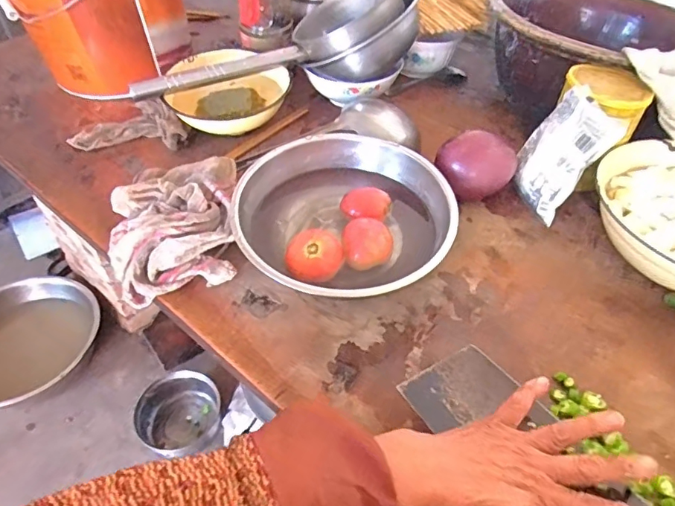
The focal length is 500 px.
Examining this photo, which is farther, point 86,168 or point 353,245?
point 86,168

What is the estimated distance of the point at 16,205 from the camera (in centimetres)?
140.5

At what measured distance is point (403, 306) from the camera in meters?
0.54

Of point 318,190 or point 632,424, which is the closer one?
point 632,424

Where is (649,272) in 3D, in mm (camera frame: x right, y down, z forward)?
(334, 21, 523)

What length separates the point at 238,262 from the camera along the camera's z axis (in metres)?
0.58

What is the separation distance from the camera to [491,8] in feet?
2.38

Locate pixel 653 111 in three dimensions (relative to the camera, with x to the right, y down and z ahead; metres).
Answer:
(0.396, -0.177, 0.611)

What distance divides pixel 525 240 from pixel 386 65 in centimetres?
31.1

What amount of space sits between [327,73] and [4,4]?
46.5 cm

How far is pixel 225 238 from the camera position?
0.57 m

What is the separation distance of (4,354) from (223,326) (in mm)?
968

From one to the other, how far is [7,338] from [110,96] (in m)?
0.74

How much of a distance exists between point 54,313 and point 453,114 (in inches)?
41.93

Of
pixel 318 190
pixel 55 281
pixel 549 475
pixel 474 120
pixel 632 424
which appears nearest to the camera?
pixel 549 475

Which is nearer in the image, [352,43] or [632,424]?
[632,424]

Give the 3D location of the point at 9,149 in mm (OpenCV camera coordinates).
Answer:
(-470, -149, 734)

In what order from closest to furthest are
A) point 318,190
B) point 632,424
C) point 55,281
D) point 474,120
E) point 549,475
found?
1. point 549,475
2. point 632,424
3. point 318,190
4. point 474,120
5. point 55,281

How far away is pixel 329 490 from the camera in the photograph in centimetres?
28.7

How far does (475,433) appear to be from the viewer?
35.5 cm

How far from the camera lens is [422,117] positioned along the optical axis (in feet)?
2.51

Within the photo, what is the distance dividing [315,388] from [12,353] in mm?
1058

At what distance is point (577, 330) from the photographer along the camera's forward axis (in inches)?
20.16
